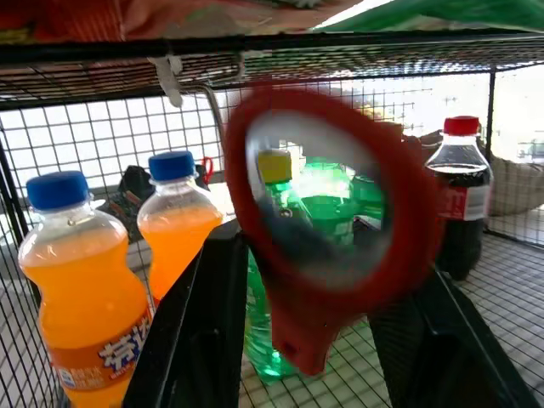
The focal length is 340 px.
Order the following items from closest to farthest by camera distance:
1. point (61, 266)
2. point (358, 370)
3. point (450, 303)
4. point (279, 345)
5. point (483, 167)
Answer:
point (450, 303) → point (279, 345) → point (61, 266) → point (358, 370) → point (483, 167)

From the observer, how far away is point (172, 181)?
0.714 ft

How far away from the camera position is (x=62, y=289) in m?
0.183

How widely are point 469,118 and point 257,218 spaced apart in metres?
0.303

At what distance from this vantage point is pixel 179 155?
220 mm

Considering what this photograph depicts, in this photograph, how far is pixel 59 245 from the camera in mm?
180

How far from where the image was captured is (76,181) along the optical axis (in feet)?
0.601

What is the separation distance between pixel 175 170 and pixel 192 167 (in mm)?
13

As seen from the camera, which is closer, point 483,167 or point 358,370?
point 358,370

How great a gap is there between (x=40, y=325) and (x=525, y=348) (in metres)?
0.331

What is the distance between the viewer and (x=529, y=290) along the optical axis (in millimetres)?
314

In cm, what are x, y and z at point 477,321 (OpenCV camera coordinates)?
(4.0, 2.3, 6.5)

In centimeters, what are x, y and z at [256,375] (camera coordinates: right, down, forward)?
(-1.3, 12.6, 24.3)

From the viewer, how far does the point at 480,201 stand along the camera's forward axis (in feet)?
1.013

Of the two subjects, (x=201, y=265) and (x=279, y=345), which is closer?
(x=201, y=265)

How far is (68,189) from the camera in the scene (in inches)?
7.07

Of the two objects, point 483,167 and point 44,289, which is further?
point 483,167

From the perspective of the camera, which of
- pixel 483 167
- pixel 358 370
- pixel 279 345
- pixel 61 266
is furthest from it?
pixel 483 167

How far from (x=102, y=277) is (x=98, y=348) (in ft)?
0.134

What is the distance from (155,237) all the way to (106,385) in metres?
0.093

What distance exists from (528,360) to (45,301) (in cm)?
32.0

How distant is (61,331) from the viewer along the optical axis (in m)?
0.187

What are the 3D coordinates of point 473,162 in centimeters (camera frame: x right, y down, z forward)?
(18.5, -3.8, 31.0)
